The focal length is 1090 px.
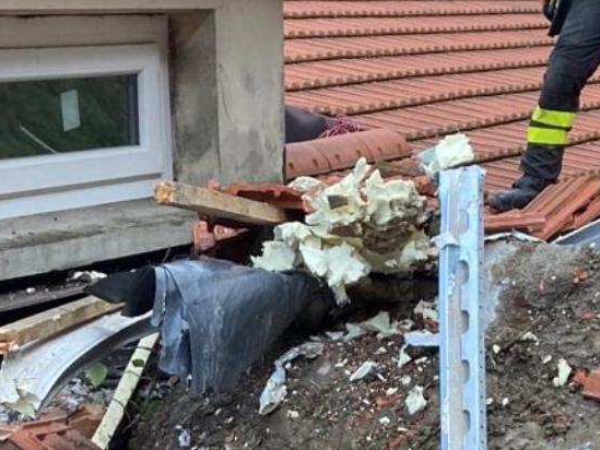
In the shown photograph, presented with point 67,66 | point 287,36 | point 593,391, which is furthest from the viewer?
point 287,36

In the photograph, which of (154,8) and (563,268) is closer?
(563,268)

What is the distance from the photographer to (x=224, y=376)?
3112 millimetres

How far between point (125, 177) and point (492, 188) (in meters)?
1.70

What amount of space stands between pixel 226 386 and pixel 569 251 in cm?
111

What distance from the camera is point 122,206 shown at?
13.9 ft

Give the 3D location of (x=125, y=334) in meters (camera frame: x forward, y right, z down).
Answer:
(3.38, -0.54, 0.34)

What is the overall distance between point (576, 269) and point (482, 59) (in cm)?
431

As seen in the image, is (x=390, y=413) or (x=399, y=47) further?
(x=399, y=47)

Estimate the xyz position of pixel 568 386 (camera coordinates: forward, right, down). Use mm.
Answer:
(2892, 694, 415)

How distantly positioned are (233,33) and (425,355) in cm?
182

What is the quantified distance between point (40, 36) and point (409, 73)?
3.24 m

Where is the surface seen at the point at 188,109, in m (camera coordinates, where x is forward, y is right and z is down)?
(4.35, -0.45, -0.46)

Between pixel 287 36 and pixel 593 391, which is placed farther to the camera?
pixel 287 36

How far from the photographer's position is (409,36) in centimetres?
734

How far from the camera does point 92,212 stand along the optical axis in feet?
13.5

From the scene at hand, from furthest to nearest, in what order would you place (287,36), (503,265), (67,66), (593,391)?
(287,36), (67,66), (503,265), (593,391)

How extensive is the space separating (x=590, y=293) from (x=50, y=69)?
204 centimetres

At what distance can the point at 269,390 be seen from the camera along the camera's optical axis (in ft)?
10.3

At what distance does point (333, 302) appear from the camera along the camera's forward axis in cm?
334

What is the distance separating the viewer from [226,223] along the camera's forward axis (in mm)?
3406

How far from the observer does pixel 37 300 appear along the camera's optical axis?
3.66 meters

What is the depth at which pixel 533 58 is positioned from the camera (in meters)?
7.76
